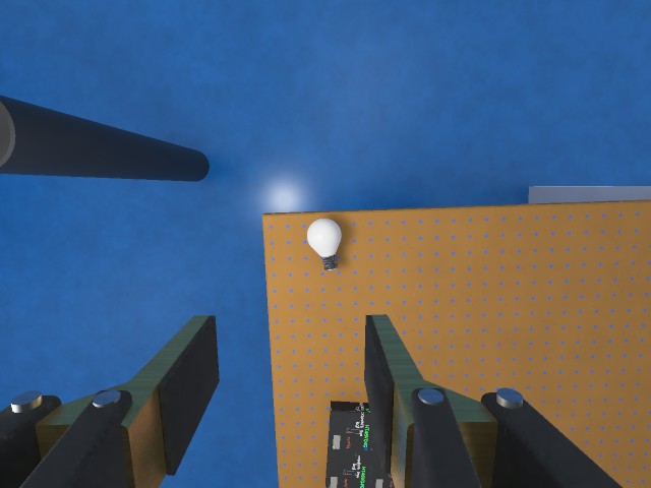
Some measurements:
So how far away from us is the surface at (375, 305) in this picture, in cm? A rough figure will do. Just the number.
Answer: 45
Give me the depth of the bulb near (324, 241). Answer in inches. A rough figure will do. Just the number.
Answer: 16
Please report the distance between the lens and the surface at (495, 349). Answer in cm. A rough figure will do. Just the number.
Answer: 46
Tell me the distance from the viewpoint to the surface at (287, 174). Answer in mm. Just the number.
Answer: 1081
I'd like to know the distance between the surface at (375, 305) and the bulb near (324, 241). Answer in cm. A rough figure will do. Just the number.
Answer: 11
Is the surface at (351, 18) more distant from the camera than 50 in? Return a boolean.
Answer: false
